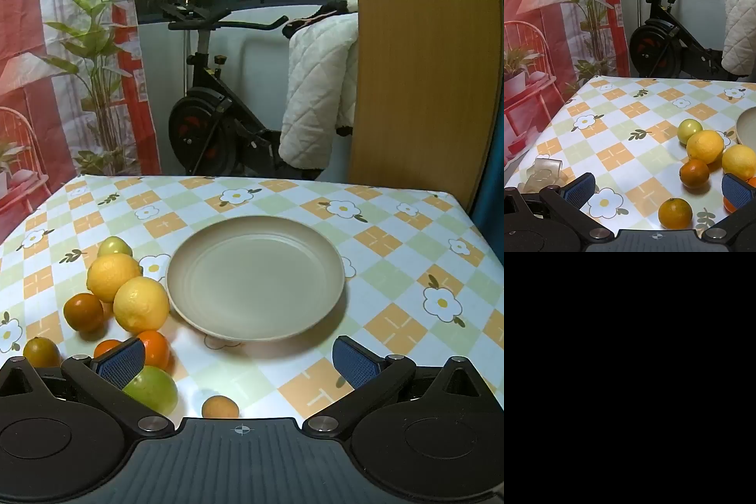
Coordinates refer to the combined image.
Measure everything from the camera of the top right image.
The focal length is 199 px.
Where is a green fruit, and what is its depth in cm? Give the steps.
Position in the image: (689, 131)
Edge pixels: (678, 139), (697, 121)
Apparent size = sqrt((697 - 678)^2 + (139 - 121)^2) = 26 px
Actual size ≈ 4.6 cm
Distance from the camera = focal length * actual size / apparent size = 199 * 4.6 / 26 = 35.2 cm
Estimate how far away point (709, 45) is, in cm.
135.0
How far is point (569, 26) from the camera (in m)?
0.80
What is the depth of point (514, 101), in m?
0.71
